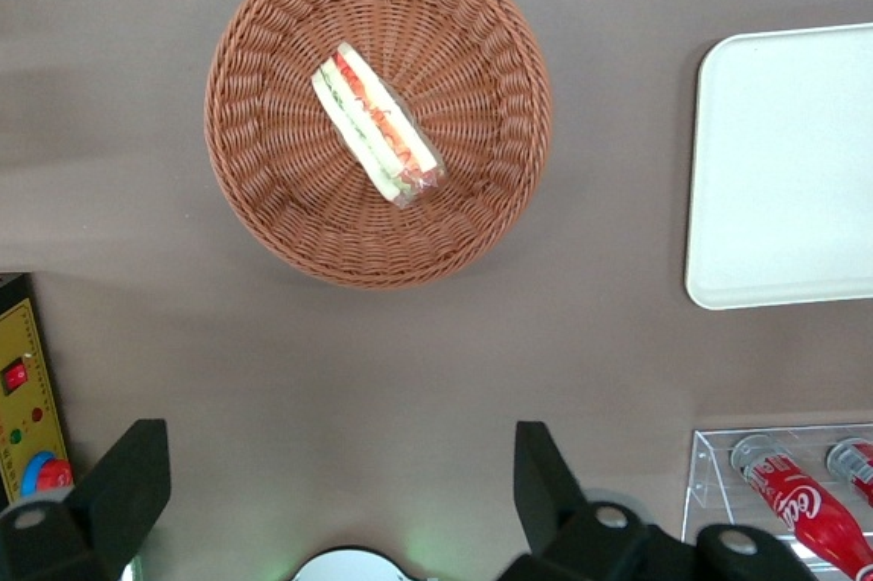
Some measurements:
Along the approach axis only, how far from the fingertips to the round reddish-brown wicker basket at (x=428, y=20) in inches? Answer: 15.0 in
Along the gripper frame's vertical axis, how far is the round reddish-brown wicker basket at (x=428, y=20) from where the gripper points in inches? Answer: 7.2 in up
For alignment with the round reddish-brown wicker basket at (x=428, y=20), would you move the gripper left or right? Answer: Right
